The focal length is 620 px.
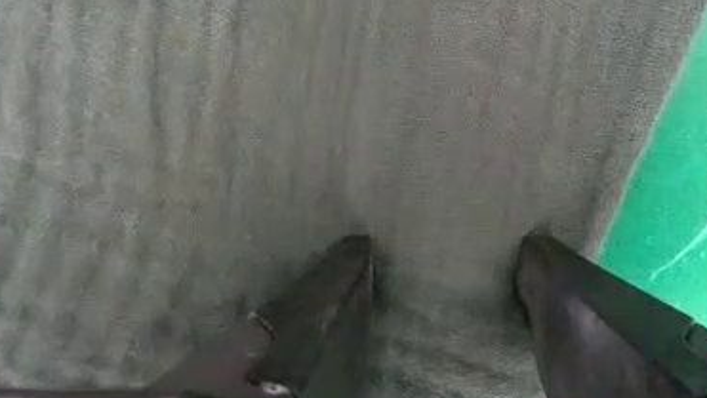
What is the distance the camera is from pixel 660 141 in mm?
97

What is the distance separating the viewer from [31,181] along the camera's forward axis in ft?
0.395

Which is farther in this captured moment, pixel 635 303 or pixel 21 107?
pixel 21 107

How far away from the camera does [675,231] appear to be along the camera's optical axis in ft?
0.324

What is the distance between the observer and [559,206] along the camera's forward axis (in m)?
0.102

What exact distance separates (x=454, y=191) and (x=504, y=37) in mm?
26

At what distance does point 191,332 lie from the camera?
121 millimetres

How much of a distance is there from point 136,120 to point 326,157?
0.036 m

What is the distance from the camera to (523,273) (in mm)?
103

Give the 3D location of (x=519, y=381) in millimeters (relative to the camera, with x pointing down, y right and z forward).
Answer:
(32, 29, 109)

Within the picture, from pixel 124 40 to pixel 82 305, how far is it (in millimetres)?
52

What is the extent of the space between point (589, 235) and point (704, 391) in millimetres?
47

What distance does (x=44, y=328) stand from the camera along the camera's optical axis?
0.127m

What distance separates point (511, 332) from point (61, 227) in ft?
0.282

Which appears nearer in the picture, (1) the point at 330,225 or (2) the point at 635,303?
(2) the point at 635,303

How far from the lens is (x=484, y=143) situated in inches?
3.91

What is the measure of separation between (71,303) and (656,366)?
0.106 metres

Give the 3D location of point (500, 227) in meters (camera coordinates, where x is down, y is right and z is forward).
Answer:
(0.005, 0.025, 0.103)

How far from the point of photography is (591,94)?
0.096 meters

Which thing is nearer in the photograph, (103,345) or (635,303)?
(635,303)

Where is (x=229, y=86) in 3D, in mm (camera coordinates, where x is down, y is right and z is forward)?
(-20, -22, 108)
